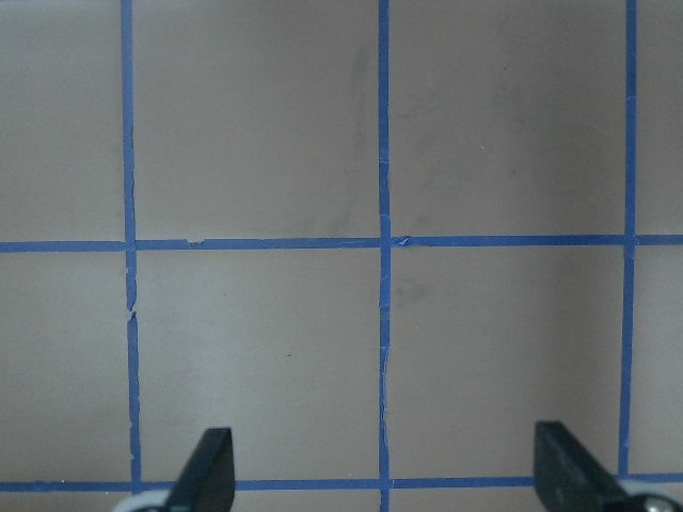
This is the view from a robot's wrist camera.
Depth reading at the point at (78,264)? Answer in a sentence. The point at (78,264) has a depth from the camera of 471 mm.
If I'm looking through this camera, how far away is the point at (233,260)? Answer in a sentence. The scene depth at the point at (233,260) is 474 mm.
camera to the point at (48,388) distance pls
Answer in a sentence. Looking through the camera, the point at (48,388) is about 477 mm away.
